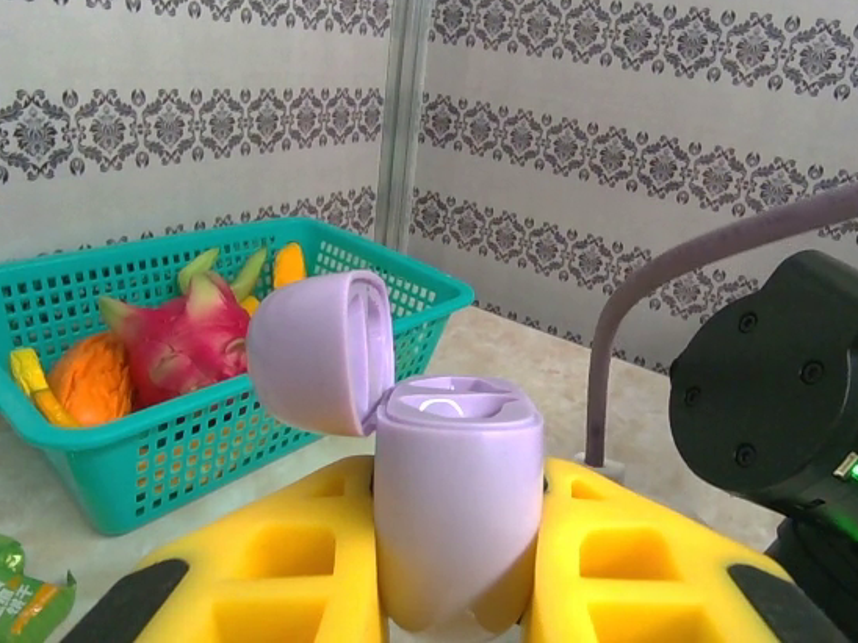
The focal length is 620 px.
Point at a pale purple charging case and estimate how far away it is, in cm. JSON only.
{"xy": [459, 440], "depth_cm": 6.7}
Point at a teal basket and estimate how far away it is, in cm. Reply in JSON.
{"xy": [129, 470], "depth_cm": 34.9}
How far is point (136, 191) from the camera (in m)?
0.568
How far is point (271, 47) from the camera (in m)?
0.652
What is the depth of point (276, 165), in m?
0.706
